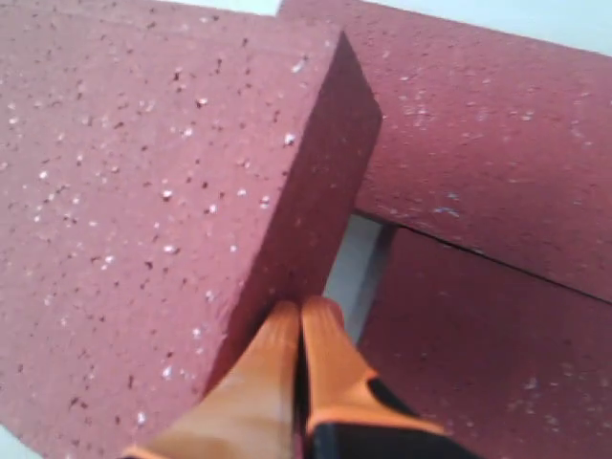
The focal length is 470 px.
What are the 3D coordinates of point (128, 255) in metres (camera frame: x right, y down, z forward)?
(-0.043, 0.011, 0.114)

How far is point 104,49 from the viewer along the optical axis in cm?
12.8

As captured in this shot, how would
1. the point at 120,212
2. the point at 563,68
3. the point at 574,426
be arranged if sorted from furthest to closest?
the point at 563,68 > the point at 574,426 > the point at 120,212

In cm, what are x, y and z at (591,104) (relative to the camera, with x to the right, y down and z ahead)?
(14.2, -5.2, 23.6)

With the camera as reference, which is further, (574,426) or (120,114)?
(574,426)

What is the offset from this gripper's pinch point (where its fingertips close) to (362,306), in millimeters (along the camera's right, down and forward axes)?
(36, 28, 171)

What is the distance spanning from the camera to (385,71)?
0.267m

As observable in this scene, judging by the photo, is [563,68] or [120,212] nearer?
[120,212]

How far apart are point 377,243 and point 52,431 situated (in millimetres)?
215

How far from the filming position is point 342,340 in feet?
0.310

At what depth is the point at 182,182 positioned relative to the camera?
114 millimetres

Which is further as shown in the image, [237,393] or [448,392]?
[448,392]

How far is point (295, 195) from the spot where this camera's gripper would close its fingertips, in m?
0.036

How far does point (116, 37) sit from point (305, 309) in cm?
8.7

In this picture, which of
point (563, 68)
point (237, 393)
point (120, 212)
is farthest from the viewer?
point (563, 68)

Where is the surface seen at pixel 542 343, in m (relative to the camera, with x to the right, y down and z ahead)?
(0.113, 0.064, 0.226)

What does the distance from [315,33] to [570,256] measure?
18.3cm

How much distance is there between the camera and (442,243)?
245 millimetres

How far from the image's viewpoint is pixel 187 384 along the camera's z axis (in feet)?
0.339

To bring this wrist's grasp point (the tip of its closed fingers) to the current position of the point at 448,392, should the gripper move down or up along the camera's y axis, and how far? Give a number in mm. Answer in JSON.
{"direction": "down", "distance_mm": 59}

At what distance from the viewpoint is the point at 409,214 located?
0.825ft

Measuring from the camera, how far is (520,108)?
0.801 feet

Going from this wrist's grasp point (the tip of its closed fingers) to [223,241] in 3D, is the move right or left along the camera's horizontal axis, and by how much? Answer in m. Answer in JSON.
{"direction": "left", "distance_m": 0.018}

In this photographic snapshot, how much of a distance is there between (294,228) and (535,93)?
187 millimetres

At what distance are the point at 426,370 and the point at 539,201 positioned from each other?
3.99 inches

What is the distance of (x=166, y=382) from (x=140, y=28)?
0.089 metres

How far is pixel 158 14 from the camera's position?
12.4cm
